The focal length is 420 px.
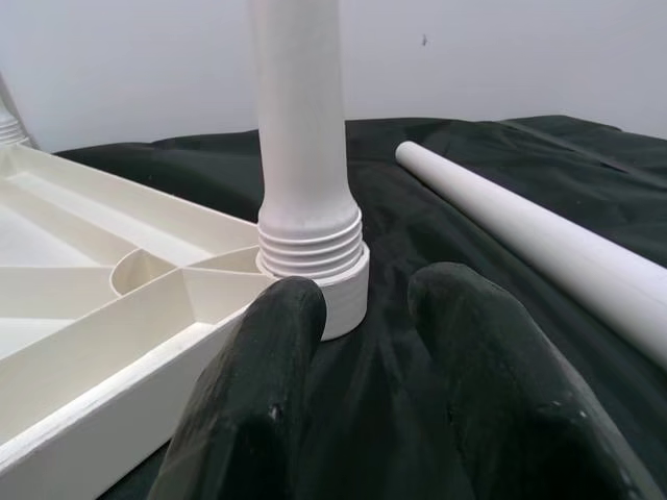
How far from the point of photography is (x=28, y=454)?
0.364 ft

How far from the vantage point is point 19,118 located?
484 mm

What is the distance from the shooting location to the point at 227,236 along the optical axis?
0.261 meters

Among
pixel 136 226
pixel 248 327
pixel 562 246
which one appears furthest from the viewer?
pixel 136 226

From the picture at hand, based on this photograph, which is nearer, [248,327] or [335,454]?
[248,327]

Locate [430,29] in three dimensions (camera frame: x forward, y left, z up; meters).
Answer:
(0.516, -0.120, 0.264)

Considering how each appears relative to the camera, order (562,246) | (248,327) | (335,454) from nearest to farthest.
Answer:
1. (248,327)
2. (335,454)
3. (562,246)

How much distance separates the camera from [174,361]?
14.2 cm

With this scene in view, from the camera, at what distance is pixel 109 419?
128 mm

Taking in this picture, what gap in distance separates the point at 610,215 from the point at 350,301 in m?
0.241

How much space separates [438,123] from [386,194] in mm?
202

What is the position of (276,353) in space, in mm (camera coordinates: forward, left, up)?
(66, 9, -17)

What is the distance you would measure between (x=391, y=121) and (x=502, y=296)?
49.3 centimetres

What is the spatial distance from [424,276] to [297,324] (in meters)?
0.035

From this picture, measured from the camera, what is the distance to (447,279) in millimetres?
86

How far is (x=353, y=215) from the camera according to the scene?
0.194 meters

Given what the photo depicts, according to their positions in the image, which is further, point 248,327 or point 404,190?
point 404,190

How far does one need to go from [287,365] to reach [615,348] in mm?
191

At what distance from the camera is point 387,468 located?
0.149 metres

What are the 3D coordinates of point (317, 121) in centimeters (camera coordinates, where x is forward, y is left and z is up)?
(16.4, 0.6, 4.8)

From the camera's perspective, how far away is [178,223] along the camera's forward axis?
0.969ft

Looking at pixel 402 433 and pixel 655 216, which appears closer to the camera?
pixel 402 433

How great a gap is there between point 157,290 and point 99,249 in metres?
0.123
